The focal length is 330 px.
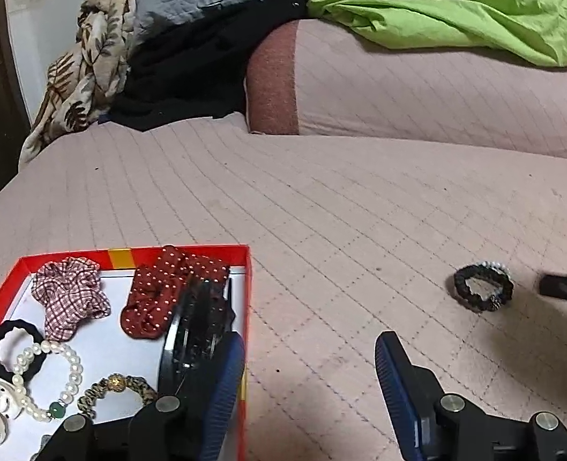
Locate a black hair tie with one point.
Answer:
(12, 346)

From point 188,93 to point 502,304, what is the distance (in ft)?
2.110

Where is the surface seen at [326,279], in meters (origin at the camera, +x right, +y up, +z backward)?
(0.036, -0.041, -0.275)

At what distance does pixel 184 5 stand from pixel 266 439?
30.10 inches

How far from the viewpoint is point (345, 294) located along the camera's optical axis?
0.853 ft

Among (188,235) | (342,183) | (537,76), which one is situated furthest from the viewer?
(537,76)

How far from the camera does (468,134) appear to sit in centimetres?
52.3

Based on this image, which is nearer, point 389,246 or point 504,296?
point 504,296

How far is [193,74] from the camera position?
23.21 inches

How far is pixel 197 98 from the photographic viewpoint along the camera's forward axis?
62.4cm

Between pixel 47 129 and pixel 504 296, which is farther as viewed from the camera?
pixel 47 129

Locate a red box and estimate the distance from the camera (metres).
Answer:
[250,304], 0.257 metres

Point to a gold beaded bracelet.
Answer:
(114,385)

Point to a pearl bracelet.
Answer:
(50, 379)

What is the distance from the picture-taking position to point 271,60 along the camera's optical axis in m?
0.548

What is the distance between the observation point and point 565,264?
261mm

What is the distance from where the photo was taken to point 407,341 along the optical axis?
21.9cm

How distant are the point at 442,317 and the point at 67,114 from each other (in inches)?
31.98

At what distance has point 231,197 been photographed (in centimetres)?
39.4

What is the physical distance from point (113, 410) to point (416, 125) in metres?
0.591

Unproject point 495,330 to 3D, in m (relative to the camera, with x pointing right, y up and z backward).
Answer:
(0.170, -0.078, -0.216)

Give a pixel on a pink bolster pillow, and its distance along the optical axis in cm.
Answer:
(420, 83), 50.2 cm
